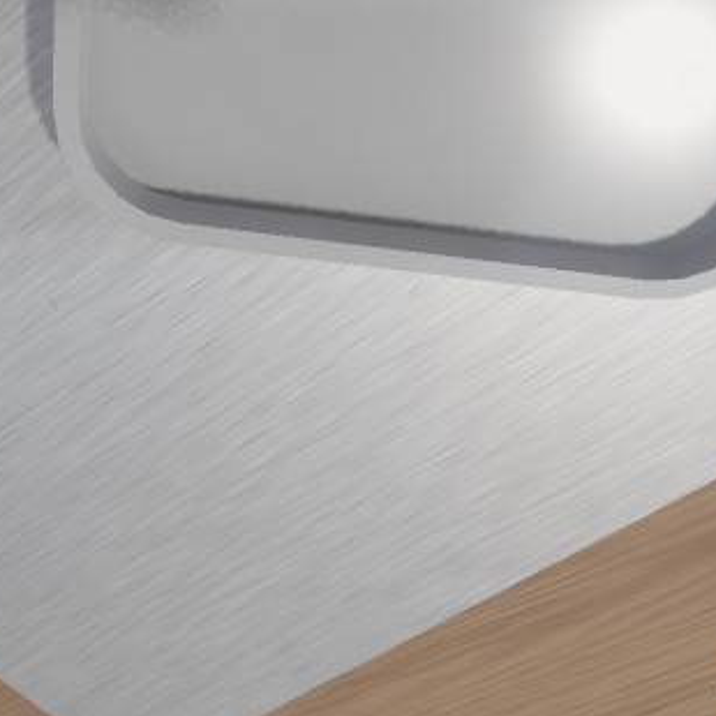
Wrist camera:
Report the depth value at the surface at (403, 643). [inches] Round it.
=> Around 13 inches.
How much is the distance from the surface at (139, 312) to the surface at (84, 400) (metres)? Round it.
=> Somewhere around 0.03 metres.
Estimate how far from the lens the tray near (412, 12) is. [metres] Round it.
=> Depth: 0.23 metres.
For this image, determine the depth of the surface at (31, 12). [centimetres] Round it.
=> Maybe 22 centimetres.
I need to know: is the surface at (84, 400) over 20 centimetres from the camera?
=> Yes.
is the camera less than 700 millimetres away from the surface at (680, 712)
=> Yes.
